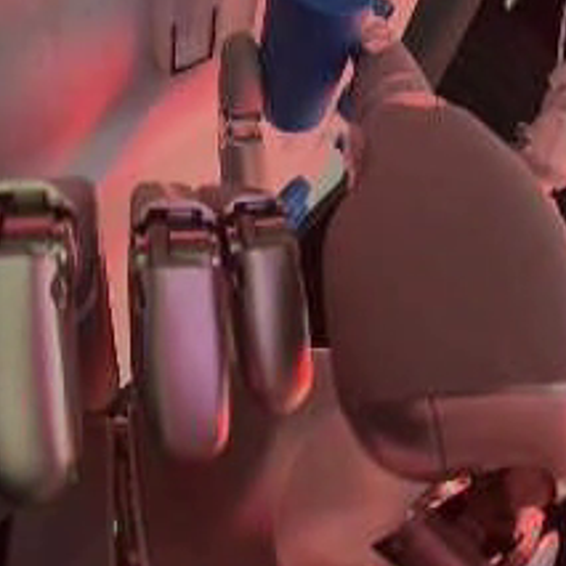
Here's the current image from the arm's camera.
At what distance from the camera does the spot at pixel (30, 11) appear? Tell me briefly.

7.0cm from the camera.

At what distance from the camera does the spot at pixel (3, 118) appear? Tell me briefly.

8.5cm from the camera.

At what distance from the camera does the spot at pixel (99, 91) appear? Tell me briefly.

10.6cm from the camera.

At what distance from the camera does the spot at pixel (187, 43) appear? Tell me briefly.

10.9cm from the camera.

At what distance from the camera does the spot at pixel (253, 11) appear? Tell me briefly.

11.6cm from the camera.

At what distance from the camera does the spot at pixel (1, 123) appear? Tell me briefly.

8.5cm from the camera.

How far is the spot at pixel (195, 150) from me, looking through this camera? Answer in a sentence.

That's 17.2cm.

